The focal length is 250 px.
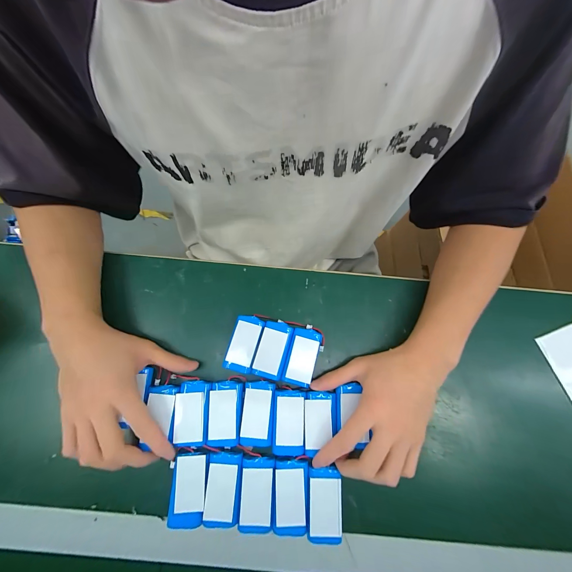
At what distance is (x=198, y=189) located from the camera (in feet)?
0.861

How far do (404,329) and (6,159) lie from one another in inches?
20.04

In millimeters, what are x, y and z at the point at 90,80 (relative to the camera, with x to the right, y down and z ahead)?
(-144, -151, 184)

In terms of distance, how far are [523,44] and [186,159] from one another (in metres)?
0.274

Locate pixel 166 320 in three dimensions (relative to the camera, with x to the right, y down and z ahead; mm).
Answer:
(-156, 45, 326)

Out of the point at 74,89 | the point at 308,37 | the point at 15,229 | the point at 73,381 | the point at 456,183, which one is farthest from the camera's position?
the point at 15,229

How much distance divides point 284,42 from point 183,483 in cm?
39.2

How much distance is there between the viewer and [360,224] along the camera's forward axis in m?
0.369

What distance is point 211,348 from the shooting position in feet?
1.052

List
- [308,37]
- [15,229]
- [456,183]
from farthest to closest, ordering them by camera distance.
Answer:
[15,229] > [456,183] > [308,37]

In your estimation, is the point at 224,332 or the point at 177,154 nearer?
the point at 177,154

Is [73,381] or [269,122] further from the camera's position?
[73,381]

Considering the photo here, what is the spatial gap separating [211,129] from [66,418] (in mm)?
316

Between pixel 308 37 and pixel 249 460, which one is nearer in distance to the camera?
pixel 308 37

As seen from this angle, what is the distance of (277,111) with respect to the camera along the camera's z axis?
0.192 meters

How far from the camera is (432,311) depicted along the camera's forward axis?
0.306 m

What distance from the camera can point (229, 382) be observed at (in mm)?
302

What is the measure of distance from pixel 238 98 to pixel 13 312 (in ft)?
1.347

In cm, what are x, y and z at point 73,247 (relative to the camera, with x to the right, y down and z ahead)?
(-26.2, -4.7, 30.9)

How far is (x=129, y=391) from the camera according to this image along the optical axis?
269 millimetres

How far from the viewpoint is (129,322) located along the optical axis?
31.2cm

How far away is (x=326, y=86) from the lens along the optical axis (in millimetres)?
178

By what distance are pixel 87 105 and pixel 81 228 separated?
0.529 ft
